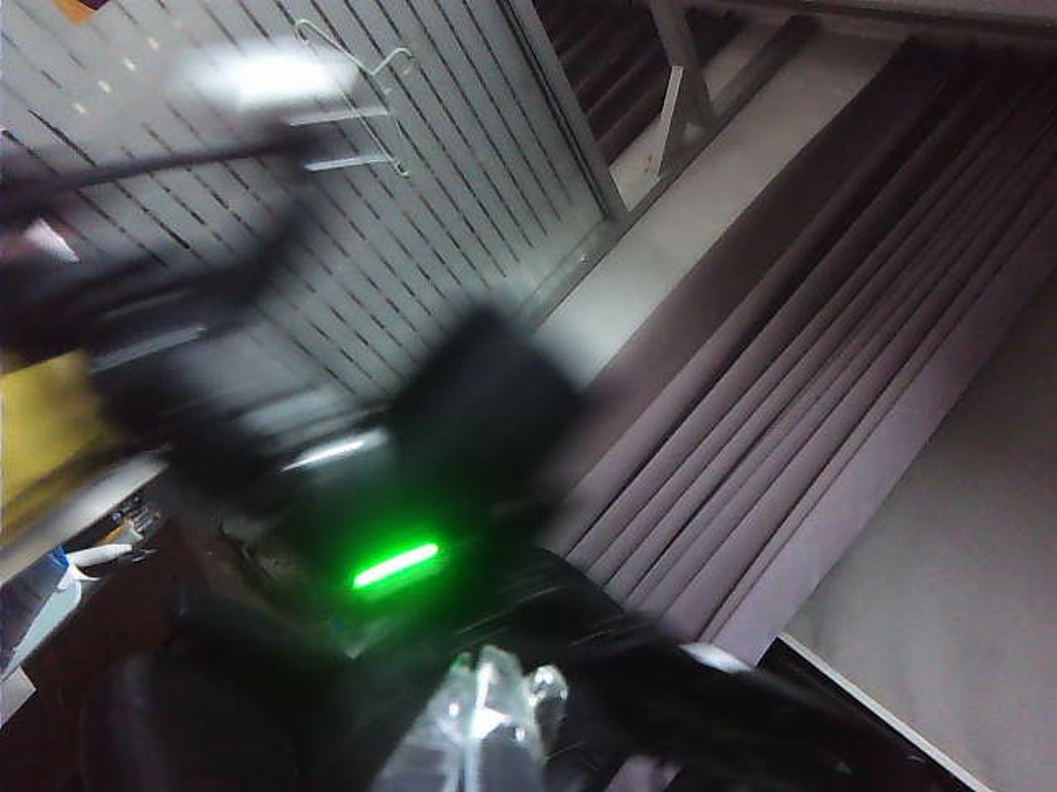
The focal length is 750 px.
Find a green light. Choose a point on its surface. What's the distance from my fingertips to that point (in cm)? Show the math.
Where the fingertips would meet: pixel (469, 698), depth ≈ 9.5 cm
Green light: pixel (402, 561), depth ≈ 21.3 cm
Ahead = object depth − fingertip depth = 21.3 − 9.5 = 11.8 cm
Right of the fingertips ≈ -3.1 cm
Down from the fingertips ≈ 0.9 cm
Distance = √(ahead² + right² + down²) = √(11.8² + (-3.1)² + 0.9²) = 12.2 cm
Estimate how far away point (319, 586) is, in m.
0.21
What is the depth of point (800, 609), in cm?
128.4
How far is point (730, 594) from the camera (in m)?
1.31
